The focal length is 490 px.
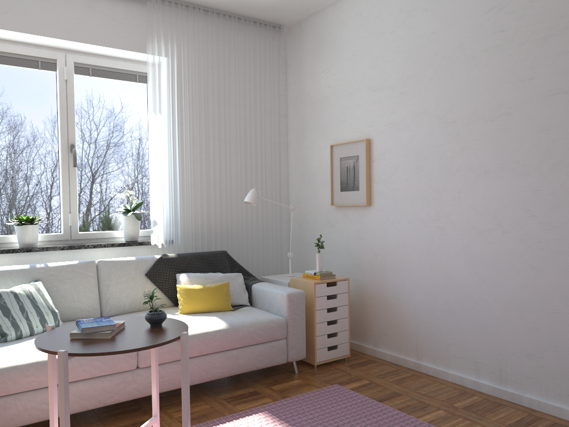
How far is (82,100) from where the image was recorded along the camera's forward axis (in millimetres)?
3940

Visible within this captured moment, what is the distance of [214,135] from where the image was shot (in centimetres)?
424

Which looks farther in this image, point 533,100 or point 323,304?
point 323,304

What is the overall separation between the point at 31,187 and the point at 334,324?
2.52 m

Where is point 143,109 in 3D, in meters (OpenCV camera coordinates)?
(-1.21, -0.96, 4.23)

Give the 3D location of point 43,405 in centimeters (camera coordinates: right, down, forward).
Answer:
(-124, 94, 253)

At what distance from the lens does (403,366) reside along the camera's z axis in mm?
3656

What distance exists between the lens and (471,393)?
3.10 m

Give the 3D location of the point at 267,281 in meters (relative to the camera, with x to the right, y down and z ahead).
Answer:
(-0.14, 0.50, 4.15)

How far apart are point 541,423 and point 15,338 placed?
2940 mm

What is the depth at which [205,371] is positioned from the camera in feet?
10.0

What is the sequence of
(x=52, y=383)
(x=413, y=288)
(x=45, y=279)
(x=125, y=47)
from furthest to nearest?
1. (x=125, y=47)
2. (x=413, y=288)
3. (x=45, y=279)
4. (x=52, y=383)

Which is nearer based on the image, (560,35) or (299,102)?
(560,35)

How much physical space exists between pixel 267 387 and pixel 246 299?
698 millimetres

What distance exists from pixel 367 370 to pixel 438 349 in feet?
1.73

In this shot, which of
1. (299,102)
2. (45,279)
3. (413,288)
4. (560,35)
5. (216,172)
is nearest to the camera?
(560,35)

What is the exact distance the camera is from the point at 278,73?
4.61m

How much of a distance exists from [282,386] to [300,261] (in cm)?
159

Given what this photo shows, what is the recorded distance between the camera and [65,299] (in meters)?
3.27

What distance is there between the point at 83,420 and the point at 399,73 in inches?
122

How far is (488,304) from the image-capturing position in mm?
3092

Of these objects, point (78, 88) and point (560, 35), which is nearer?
point (560, 35)

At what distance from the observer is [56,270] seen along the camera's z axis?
10.8 feet
